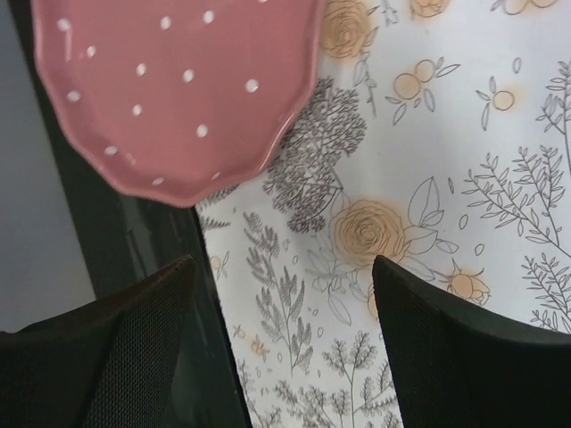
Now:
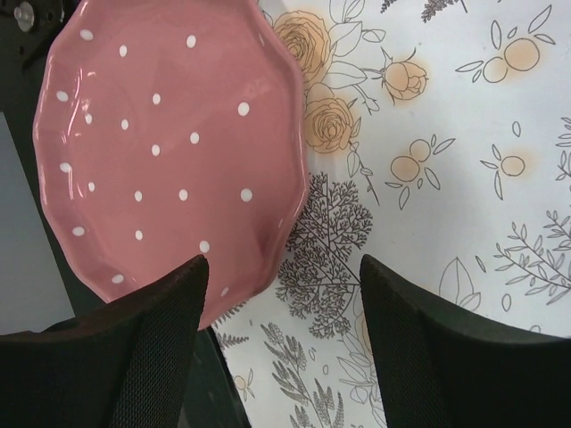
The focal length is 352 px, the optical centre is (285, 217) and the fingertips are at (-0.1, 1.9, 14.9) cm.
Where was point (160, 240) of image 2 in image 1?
[158, 118]
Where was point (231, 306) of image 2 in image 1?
[218, 192]
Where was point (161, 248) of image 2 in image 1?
[158, 127]
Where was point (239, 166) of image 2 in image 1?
[249, 55]
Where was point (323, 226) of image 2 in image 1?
[319, 129]
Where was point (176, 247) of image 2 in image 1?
[173, 128]
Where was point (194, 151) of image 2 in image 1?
[205, 31]
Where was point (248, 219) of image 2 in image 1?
[249, 111]
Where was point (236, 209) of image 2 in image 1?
[239, 100]
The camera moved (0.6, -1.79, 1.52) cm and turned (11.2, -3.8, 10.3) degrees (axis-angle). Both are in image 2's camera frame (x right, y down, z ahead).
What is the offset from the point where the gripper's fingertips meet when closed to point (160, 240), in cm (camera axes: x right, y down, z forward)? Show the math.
In image 1: (158, 118)
Lens distortion: small
With the camera's turn undone = (158, 118) rotated by (-11.2, 3.8, -10.3) degrees = (178, 211)
Shift in y = 211 - 240 = -29 px
Pixels from centre = 211 - 217 = -6 px
Depth = (focal length * move down - pixels from centre * move ahead) / shift = (352 * (-1.79) - (-6) * 1.52) / (-29) = (-630.08 - (-9.12)) / (-29) = -620.96 / (-29) = 21.4 cm
Right of the camera = (x - centre x) * depth / focal length = (160 - 285) * 21.4 / 352 = -7.6 cm
Down from the camera = (y - centre y) * depth / focal length = (240 - 217) * 21.4 / 352 = 1.4 cm
Offset = (right, down, depth) - fingertips = (-7.6, 1.4, 21.4) - (-0.1, 1.9, 14.9) = (-7.5, -0.5, 6.5) cm
If I closed now, would that point be between the fingertips? no
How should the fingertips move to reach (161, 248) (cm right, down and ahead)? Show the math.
In image 1: (158, 127)
Lens distortion: small
With the camera's turn undone = (158, 127) rotated by (-11.2, 3.8, -10.3) degrees = (179, 219)
Shift in y = 219 - 248 = -29 px
Pixels from centre = 219 - 217 = 2 px
Depth = (focal length * move down - pixels from centre * move ahead) / shift = (352 * (-1.79) - 2 * 1.52) / (-29) = (-630.08 - 3.04) / (-29) = -633.12 / (-29) = 21.8 cm
Right of the camera = (x - centre x) * depth / focal length = (161 - 285) * 21.8 / 352 = -7.7 cm
Down from the camera = (y - centre y) * depth / focal length = (248 - 217) * 21.8 / 352 = 1.9 cm
Offset = (right, down, depth) - fingertips = (-7.7, 1.9, 21.8) - (-0.1, 1.9, 14.9) = (-7.6, 0.0, 6.9) cm
If I closed now, would that point be between the fingertips? no
